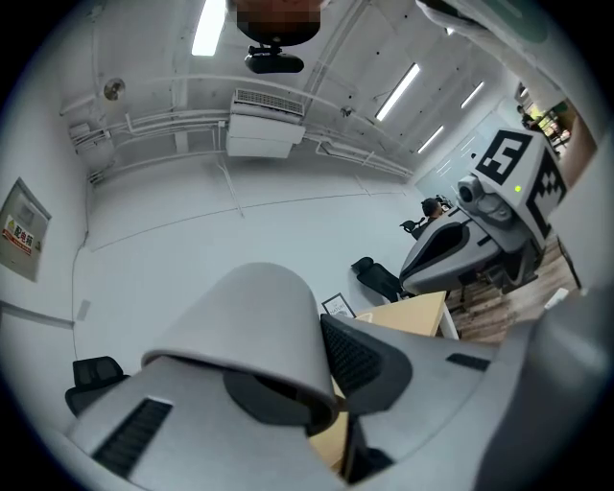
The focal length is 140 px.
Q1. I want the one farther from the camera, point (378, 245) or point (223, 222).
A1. point (378, 245)

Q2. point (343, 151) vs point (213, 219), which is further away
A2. point (343, 151)

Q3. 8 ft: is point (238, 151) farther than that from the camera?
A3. no

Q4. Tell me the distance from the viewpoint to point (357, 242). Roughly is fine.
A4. 7 ft

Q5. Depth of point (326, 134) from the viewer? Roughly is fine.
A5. 7 ft

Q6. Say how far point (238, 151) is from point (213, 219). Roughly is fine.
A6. 3 ft

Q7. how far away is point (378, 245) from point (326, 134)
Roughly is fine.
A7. 7 ft

